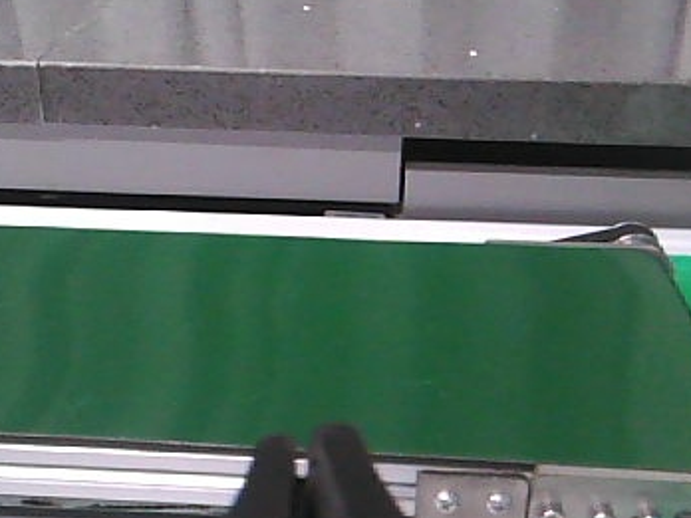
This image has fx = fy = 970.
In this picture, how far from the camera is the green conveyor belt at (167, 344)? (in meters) About 0.358 m.
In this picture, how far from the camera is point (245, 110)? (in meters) About 0.581 m.
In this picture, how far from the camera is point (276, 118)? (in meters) About 0.582 m.
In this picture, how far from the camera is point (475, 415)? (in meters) About 0.323 m.
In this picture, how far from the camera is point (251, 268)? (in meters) About 0.408 m.
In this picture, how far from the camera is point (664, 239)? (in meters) About 0.596 m.
